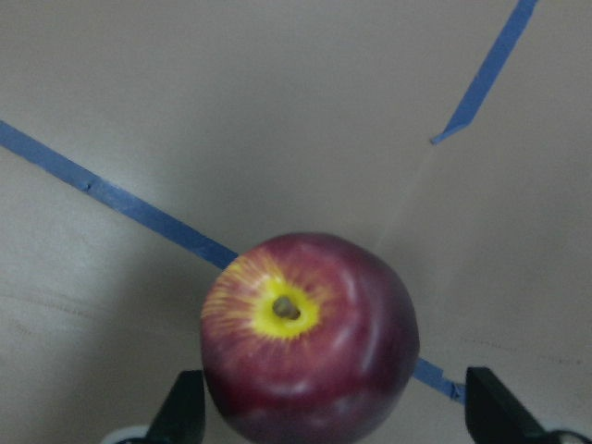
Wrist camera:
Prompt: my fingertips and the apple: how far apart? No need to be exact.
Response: 1 inch.

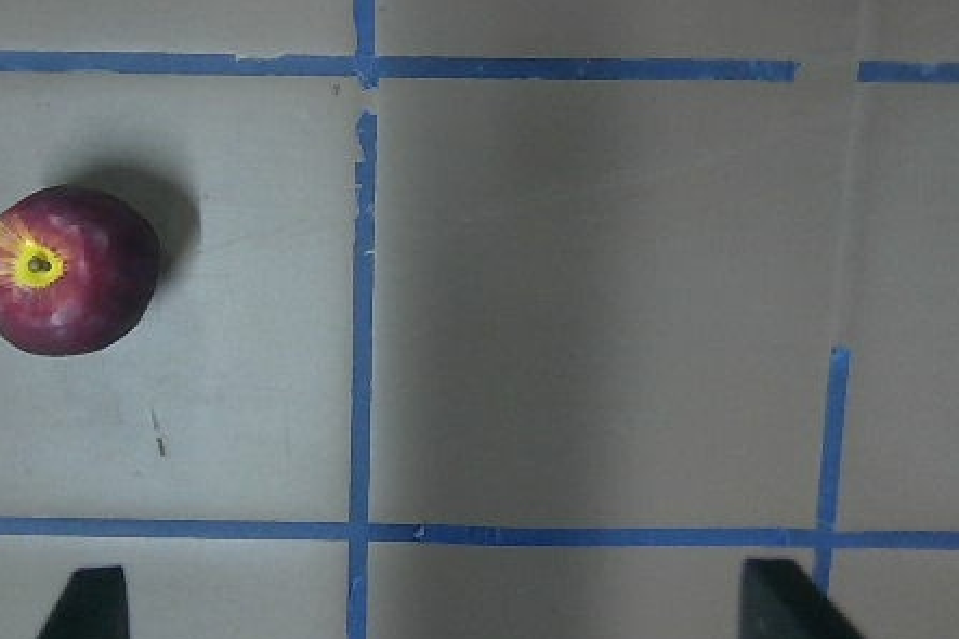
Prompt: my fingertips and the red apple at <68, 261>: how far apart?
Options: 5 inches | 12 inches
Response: 12 inches

